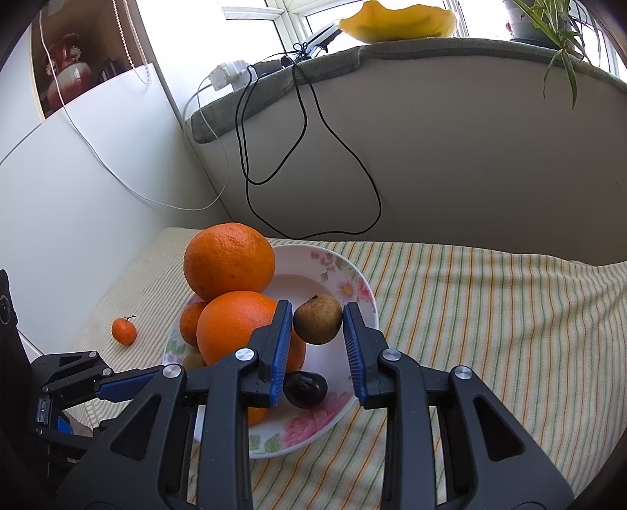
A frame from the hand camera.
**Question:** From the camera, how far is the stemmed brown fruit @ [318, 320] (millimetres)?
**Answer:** 114 millimetres

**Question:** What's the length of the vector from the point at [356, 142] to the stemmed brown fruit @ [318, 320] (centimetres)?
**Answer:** 31.8 centimetres

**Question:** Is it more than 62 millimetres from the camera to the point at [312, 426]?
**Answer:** yes

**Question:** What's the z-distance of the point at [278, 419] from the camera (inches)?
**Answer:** 4.7 inches

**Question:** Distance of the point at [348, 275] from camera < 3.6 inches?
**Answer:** no

